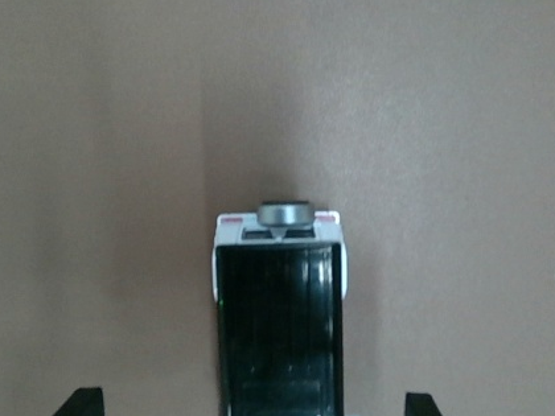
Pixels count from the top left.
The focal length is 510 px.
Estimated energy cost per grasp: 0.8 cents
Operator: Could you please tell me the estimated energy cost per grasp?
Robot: The estimated energy cost per grasp is 0.8 cents.
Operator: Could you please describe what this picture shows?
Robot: A glossy black rectangular object with a white part and a silver knob-like piece at one end lies on a plain brownish surface, with two dark gripper tips visible at the bottom edge.
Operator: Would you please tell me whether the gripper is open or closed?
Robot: The gripper is open.
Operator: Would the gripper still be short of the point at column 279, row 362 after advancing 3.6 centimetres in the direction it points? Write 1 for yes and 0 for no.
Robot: 0
